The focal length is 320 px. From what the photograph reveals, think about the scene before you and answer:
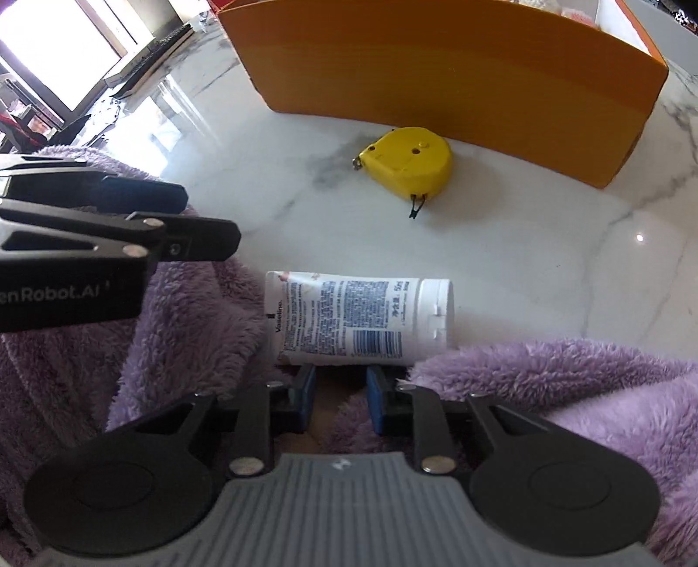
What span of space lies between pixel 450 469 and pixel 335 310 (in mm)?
92

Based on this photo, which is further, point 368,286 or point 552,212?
point 552,212

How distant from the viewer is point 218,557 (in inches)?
1.33

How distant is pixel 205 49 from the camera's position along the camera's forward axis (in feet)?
1.291

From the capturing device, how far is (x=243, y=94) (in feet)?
0.983

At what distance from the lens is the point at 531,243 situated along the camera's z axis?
0.597ft

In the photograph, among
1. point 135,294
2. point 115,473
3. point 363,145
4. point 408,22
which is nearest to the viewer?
point 115,473

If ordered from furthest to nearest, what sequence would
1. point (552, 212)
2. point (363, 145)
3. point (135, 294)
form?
point (363, 145)
point (552, 212)
point (135, 294)

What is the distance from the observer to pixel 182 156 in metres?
0.287

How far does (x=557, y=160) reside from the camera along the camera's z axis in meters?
0.180

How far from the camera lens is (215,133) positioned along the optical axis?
28.6 cm

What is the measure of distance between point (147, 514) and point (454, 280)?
0.603 ft

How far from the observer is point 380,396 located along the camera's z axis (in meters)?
0.098

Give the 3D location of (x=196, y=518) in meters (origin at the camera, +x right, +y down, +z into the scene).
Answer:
(-0.024, 0.037, 0.041)

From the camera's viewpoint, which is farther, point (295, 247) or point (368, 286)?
point (295, 247)

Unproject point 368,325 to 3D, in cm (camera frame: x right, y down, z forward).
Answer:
(1.1, 1.2, 13.6)

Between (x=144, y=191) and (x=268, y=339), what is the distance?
0.330ft

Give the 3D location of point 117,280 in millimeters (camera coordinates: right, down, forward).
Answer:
(-51, -3, 62)

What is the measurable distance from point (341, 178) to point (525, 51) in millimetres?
155

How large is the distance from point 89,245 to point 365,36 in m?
0.195

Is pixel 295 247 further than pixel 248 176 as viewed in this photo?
No

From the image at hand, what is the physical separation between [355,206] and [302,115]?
119mm

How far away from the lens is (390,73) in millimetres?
183
